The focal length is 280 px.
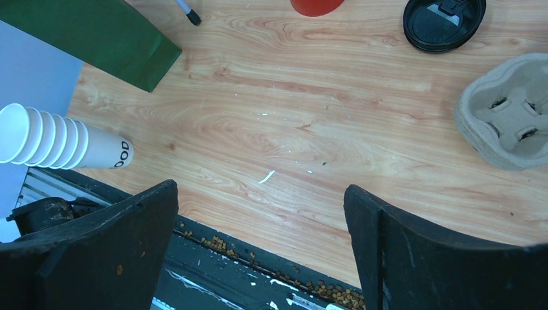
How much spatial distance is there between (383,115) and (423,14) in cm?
14.6

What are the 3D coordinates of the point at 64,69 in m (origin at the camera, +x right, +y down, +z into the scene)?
(-0.530, -0.215, 0.703)

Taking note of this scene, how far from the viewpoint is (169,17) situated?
0.59 m

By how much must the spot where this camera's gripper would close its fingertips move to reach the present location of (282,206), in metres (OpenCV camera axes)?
(0.024, 0.065, 0.286)

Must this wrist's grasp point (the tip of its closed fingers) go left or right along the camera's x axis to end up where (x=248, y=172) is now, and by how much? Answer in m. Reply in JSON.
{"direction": "left", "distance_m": 0.032}

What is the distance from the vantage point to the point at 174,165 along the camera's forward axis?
52.6 cm

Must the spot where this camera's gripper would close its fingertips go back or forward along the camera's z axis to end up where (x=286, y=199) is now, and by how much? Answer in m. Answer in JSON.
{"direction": "forward", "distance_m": 0.286}

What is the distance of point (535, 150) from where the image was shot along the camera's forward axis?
27.6cm

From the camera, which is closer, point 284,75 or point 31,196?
point 284,75

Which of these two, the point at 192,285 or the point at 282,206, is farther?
the point at 192,285

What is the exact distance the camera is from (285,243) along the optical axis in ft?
1.39

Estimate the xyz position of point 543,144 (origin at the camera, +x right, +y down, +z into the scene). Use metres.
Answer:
(0.270, -0.009, 0.273)

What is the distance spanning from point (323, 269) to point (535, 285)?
38.5 cm

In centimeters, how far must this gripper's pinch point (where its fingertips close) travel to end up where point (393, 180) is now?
29.3

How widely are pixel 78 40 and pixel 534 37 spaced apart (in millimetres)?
630

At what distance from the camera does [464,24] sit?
1.171 feet

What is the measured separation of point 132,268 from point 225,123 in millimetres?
410

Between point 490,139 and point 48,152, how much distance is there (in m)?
0.58

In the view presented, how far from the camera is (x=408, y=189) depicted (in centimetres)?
37.5

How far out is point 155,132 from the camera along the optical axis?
555 mm

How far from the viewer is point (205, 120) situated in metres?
0.52

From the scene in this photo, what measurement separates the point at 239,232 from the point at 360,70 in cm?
32.1

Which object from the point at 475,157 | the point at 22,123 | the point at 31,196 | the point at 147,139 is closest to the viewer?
the point at 475,157

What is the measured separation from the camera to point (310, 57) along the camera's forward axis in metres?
0.46

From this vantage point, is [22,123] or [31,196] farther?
[31,196]

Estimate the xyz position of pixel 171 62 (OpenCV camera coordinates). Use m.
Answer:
(-0.202, -0.184, 0.561)

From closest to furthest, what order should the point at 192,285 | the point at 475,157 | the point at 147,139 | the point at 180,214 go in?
the point at 475,157, the point at 192,285, the point at 180,214, the point at 147,139
